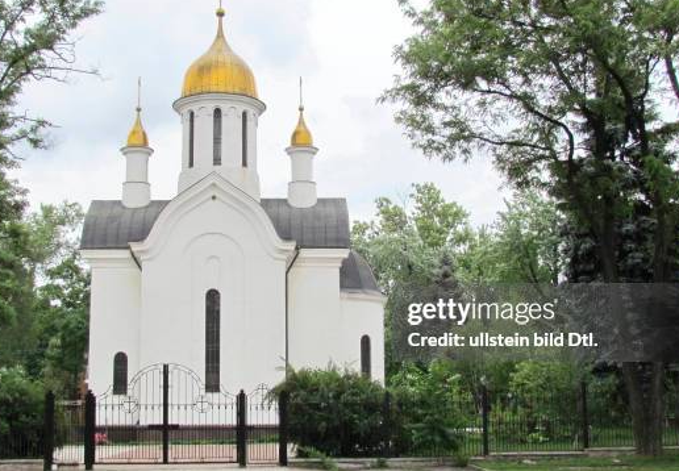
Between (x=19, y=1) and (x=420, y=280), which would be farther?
(x=420, y=280)

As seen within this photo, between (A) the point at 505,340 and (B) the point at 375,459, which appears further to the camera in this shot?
(A) the point at 505,340

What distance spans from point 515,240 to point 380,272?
8660 millimetres

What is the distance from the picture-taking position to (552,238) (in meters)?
36.4

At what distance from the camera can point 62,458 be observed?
1841cm

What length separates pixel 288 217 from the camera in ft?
89.7

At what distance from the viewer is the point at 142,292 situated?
82.6ft

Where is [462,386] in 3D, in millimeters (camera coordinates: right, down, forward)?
(4093, 5014, 29819)

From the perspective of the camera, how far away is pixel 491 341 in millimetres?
28575

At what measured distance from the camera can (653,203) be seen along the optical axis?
1743 cm

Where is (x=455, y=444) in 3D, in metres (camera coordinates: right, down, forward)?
(2.29, 4.10, 17.63)

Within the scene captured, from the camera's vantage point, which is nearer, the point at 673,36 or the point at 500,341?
the point at 673,36

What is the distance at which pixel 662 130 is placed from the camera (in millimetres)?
18277

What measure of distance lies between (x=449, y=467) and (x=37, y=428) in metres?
8.05

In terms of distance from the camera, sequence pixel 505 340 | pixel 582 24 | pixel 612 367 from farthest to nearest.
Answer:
pixel 505 340
pixel 612 367
pixel 582 24

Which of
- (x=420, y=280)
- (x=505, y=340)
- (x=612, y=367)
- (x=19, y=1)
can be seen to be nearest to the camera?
(x=19, y=1)

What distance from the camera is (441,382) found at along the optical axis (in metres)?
19.7

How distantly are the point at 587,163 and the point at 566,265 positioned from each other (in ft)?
27.5

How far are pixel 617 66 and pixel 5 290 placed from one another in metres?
12.9

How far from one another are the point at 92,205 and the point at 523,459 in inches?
631

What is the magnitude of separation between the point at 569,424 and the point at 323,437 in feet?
18.0

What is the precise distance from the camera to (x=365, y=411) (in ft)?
58.1

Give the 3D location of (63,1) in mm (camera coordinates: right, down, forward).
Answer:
(-5977, -5065, 19183)
